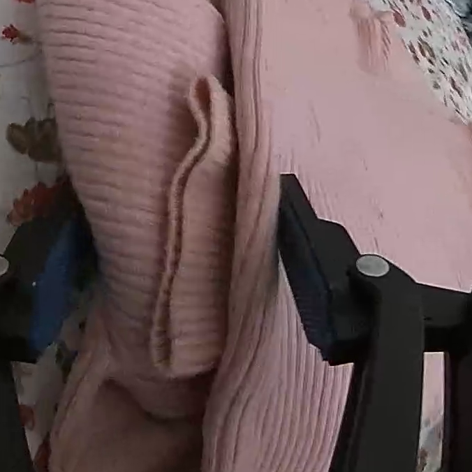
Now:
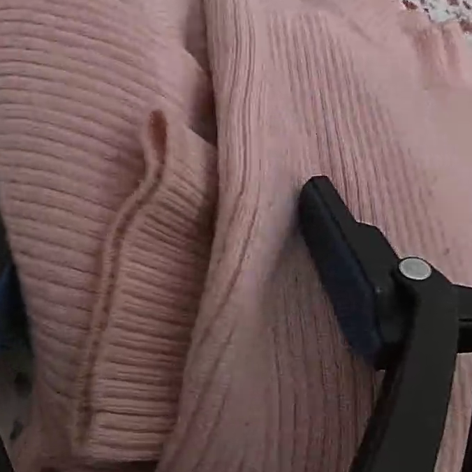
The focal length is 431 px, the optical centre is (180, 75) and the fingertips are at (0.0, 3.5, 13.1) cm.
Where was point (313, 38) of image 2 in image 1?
[288, 14]
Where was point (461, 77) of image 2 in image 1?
[388, 65]
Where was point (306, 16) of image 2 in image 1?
out of view
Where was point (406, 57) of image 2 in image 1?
[350, 41]
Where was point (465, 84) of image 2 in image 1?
[389, 73]
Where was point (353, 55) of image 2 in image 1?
[314, 34]
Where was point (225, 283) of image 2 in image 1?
[249, 232]
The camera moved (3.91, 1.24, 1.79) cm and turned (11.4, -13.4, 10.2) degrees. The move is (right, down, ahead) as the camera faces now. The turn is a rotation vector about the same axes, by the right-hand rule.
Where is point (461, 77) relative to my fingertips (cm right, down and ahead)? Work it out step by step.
Same point in image 1: (388, 65)
Lens distortion: too large to triangulate
Estimated depth ≈ 21.0 cm
Right of the camera ≈ 16.2 cm
Down from the camera ≈ 0.1 cm
Offset = (right, down, depth) - fingertips = (16.2, 0.1, 21.0) - (0.0, 3.5, 13.1) = (16.2, -3.4, 7.9) cm
If I closed now, would that point be between the fingertips? no
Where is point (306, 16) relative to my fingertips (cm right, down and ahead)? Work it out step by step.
Same point in image 1: out of view, so can't triangulate
Estimated depth ≈ 15.0 cm
Right of the camera = (x - centre x) * depth / focal length = (306 - 180) * 15.0 / 431 = 4.4 cm
Down from the camera = (y - centre y) * depth / focal length = (16 - 75) * 15.0 / 431 = -2.1 cm
Offset = (right, down, depth) - fingertips = (4.4, -2.1, 15.0) - (0.0, 3.5, 13.1) = (4.4, -5.6, 1.9) cm
If I closed now, would that point be between the fingertips? no
